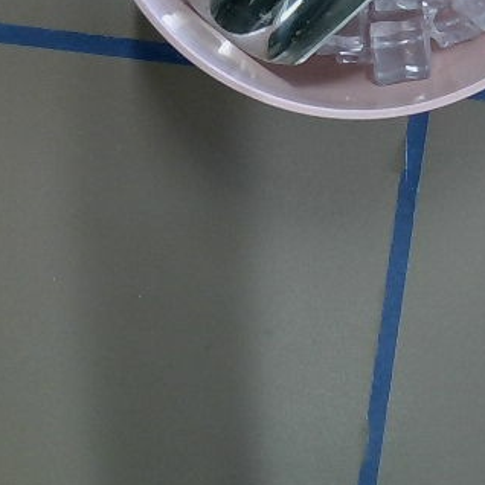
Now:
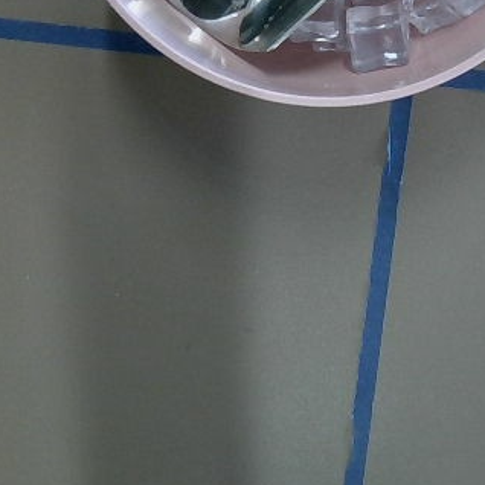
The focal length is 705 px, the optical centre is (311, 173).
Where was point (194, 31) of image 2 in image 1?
[224, 44]
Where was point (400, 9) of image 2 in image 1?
[422, 25]
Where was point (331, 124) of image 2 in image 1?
[350, 133]
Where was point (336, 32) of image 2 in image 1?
[360, 46]
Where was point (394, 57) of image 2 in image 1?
[415, 70]
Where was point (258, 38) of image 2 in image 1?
[286, 52]
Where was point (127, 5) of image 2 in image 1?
[161, 18]
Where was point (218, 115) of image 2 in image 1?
[241, 123]
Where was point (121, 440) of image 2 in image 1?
[141, 437]
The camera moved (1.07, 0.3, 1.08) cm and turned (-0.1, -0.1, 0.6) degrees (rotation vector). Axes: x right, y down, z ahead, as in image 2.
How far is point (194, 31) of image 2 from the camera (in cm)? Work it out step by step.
Same point in image 1: (224, 44)
Lens distortion: small
Corrected for the turn = (224, 44) rotated by (0.1, 0.1, -0.6) degrees = (224, 44)
Shift in x = 224 - 194 = 30 px
Pixels from centre = 224 - 311 = -87 px
Depth = (focal length × move right - pixels from centre × move ahead) / shift = (705 × 1.07 - (-87) × 1.08) / 30 = (754.35 - (-93.96)) / 30 = 848.31 / 30 = 28.3 cm
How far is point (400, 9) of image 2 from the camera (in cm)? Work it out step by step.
Same point in image 1: (422, 25)
Lens distortion: small
Corrected for the turn = (422, 25) rotated by (0.1, 0.1, -0.6) degrees = (422, 23)
Shift in x = 422 - 400 = 22 px
Pixels from centre = 422 - 311 = 111 px
Depth = (focal length × move right - pixels from centre × move ahead) / shift = (705 × 1.07 - 111 × 1.08) / 22 = (754.35 - 119.88) / 22 = 634.47 / 22 = 28.8 cm
